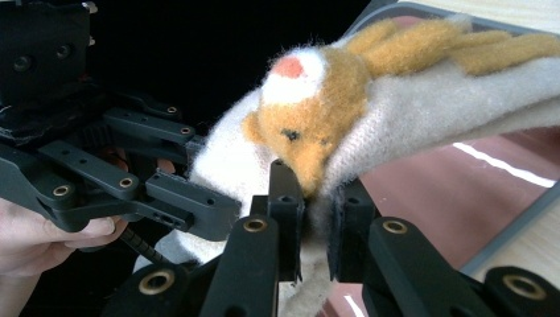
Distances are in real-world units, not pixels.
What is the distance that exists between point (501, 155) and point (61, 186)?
0.936ft

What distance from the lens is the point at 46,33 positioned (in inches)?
5.22

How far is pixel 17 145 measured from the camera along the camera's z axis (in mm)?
124

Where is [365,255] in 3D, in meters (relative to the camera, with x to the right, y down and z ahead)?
(0.023, 0.025, 0.075)

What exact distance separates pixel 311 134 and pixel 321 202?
0.022 metres

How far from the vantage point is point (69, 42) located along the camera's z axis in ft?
0.471

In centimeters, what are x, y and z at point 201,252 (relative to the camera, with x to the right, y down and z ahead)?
(-4.0, 4.8, 14.7)

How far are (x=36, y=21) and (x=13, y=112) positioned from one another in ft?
0.140

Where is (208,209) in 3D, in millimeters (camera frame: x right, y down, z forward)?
(-30, 21, 122)

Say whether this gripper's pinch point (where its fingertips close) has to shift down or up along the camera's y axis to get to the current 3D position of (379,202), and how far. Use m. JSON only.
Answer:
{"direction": "down", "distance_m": 0.033}

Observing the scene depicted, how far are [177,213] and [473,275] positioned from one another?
0.211 m

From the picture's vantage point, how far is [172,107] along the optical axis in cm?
17.2

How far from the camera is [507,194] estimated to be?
212 mm

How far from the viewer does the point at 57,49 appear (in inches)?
5.50

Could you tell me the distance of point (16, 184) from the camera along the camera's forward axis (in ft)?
0.389

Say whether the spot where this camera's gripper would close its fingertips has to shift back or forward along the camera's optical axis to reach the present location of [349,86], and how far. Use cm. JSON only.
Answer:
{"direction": "back", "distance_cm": 2.7}

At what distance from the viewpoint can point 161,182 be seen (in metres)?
0.125

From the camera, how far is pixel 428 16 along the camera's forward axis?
0.732 feet

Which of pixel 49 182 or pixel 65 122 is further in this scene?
pixel 65 122

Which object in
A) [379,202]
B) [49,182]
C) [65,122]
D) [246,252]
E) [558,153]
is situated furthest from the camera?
[379,202]

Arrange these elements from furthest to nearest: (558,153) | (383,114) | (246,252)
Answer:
1. (558,153)
2. (383,114)
3. (246,252)

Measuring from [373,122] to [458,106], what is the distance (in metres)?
0.030

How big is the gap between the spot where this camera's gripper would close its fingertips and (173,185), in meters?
0.058

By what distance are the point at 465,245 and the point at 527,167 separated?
7.4cm

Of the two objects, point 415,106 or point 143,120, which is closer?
point 415,106

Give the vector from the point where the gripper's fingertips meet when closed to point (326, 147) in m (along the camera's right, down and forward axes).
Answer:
(0.005, -0.012, -0.026)

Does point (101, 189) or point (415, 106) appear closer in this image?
point (415, 106)
